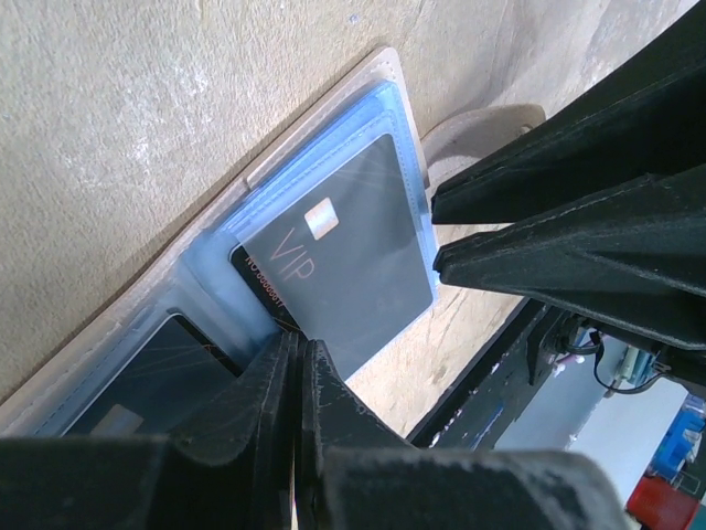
> How far must the end effector move forward until its tips are level with the black credit card at (331, 267)? Reply in plain English.
Looks like 15 mm.
> The black credit card at (331, 267) sits on which side of the fingers, left or right? Reply in plain English.
Pretty sure it's right.
